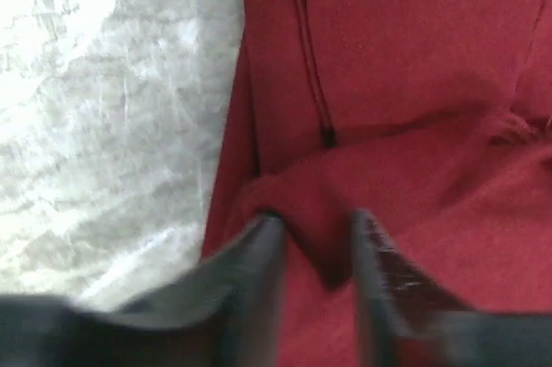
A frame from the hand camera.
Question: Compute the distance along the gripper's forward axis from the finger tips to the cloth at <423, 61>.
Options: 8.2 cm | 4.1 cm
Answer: 8.2 cm

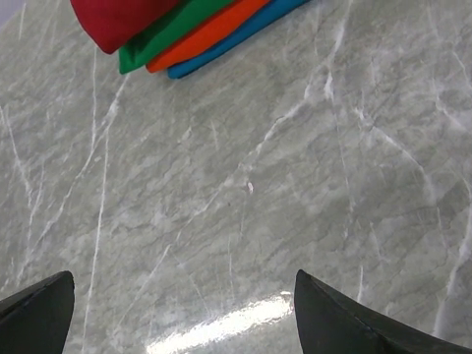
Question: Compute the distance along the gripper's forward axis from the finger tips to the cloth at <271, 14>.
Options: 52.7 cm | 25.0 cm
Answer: 25.0 cm

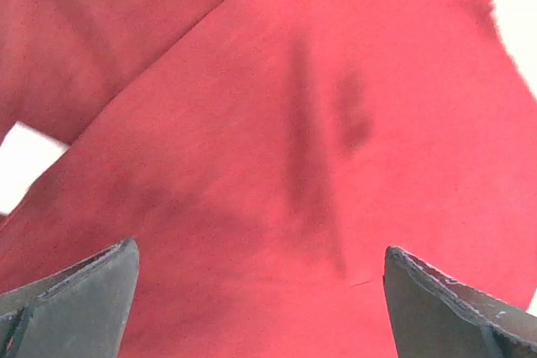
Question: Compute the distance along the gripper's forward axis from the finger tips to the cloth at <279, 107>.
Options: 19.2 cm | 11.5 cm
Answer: 11.5 cm

